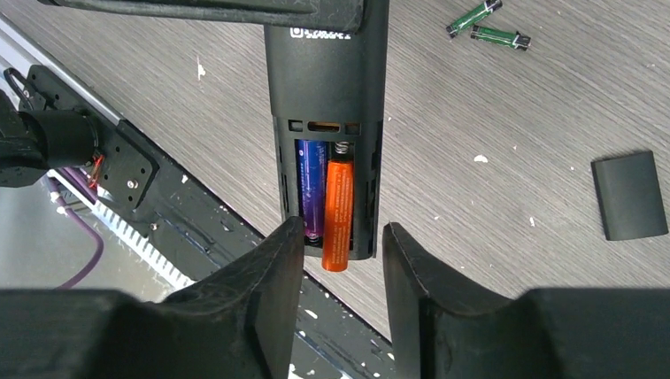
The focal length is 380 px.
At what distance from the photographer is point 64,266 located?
1.686 ft

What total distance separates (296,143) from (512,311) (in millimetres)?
110

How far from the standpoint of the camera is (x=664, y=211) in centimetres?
26.7

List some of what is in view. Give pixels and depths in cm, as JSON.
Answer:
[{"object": "orange battery", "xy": [339, 212], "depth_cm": 14.3}, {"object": "flat black rectangular plastic cover", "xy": [629, 195], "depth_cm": 27.2}, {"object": "remote control", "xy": [327, 65], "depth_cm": 12.0}, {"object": "purple battery", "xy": [310, 181], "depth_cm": 14.2}, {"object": "grey wood-grain tabletop", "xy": [521, 102], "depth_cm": 29.0}]

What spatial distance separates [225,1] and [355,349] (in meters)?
0.357

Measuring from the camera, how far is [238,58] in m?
0.366

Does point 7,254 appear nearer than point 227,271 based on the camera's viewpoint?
No

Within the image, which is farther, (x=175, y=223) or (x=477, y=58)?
(x=175, y=223)

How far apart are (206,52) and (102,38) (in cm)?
13.6

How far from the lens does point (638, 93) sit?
0.262m

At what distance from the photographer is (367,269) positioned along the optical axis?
36.6 cm

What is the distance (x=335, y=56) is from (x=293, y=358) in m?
0.373

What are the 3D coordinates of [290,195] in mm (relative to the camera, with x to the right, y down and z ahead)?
(-17, 2, 148)

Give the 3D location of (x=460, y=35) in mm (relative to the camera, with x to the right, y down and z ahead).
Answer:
(99, -121, 295)

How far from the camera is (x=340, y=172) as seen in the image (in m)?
0.136

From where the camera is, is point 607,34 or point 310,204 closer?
point 310,204

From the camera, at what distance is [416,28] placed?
30.5 centimetres

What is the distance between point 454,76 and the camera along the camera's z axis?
0.992 ft
